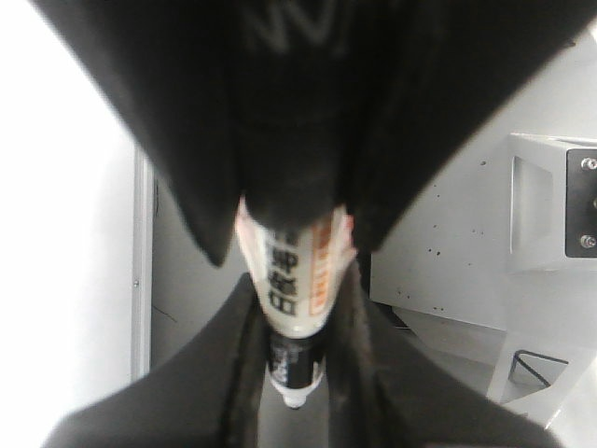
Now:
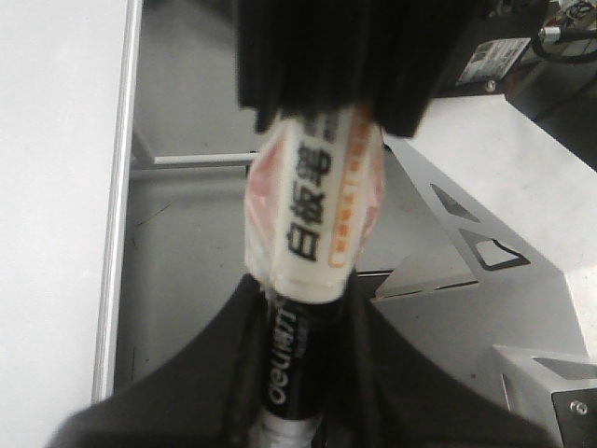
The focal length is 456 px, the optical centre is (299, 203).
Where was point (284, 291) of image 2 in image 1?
moved
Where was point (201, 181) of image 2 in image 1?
out of view
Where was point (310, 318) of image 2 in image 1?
moved
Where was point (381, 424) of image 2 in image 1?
on the gripper
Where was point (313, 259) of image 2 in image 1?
moved
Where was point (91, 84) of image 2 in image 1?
out of view
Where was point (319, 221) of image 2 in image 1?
moved
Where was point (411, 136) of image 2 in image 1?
moved
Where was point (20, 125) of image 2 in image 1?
out of view
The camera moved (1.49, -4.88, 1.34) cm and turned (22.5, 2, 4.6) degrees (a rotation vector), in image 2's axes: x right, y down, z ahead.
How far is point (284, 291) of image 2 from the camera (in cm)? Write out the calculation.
In image 1: it moved, so can't triangulate
Depth ≈ 9.3 cm
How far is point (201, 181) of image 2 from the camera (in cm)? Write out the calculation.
In image 1: out of view, so can't triangulate
Depth ≈ 121.7 cm
